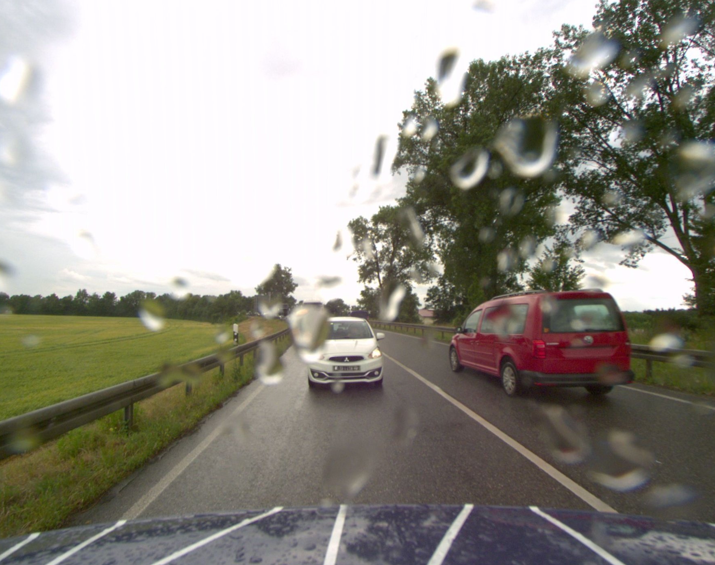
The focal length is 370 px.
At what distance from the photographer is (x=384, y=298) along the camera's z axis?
232 ft

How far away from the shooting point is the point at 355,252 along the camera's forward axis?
66.2 metres

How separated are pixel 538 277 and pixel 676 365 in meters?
21.6

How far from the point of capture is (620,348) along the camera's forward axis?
4.31m

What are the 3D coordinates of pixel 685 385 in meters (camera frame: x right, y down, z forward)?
(3.67, 1.17, 4.19)

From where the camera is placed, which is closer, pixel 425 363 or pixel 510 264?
pixel 425 363

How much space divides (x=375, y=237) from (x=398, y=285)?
10.7 metres

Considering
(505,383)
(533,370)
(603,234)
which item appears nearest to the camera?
(533,370)

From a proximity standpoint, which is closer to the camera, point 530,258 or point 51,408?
point 51,408

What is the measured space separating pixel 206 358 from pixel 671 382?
870 inches

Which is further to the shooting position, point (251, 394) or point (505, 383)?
point (251, 394)

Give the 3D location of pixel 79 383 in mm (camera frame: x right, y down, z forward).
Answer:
(-10763, 3929, 13618)

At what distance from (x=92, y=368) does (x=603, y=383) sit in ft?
71.3

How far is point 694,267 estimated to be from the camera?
15.6m

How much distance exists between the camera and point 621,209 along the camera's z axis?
33749mm

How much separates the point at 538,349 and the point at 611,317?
1324 millimetres

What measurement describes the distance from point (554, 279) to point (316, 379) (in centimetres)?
2176

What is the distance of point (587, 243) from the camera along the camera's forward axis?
1528 inches

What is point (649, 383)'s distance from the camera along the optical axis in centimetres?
424

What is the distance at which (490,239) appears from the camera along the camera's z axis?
40311 millimetres

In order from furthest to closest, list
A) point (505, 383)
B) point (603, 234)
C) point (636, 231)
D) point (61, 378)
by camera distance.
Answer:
1. point (603, 234)
2. point (636, 231)
3. point (61, 378)
4. point (505, 383)

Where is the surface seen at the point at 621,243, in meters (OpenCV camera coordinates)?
(24.50, -3.42, 35.89)

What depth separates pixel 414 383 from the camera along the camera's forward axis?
877 cm
